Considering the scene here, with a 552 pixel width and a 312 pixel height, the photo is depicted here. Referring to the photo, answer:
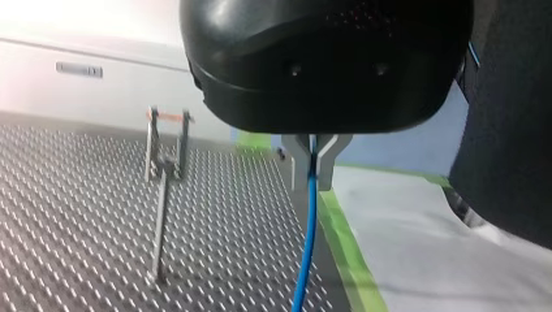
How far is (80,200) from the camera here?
0.48 m

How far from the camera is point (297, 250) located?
48.2cm

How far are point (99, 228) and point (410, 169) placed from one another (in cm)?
70.8

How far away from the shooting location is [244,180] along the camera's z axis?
0.63 metres

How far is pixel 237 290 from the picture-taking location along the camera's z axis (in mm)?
395

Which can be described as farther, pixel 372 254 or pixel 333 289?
pixel 372 254

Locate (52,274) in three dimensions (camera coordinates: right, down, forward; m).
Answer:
(-0.209, 0.098, 0.364)

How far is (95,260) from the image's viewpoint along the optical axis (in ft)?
1.30

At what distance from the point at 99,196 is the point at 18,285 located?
168 millimetres

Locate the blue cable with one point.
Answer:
(309, 239)

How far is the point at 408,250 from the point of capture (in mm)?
556

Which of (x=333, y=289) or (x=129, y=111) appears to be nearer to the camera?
(x=333, y=289)

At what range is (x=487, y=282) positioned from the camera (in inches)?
20.91

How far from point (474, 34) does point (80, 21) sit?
1199mm

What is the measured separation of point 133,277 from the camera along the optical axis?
38.4cm

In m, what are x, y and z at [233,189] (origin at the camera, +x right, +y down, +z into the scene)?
(-0.070, 0.031, 0.591)

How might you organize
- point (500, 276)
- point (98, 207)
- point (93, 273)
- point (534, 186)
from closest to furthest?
1. point (93, 273)
2. point (98, 207)
3. point (500, 276)
4. point (534, 186)

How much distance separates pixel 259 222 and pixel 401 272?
0.620 feet
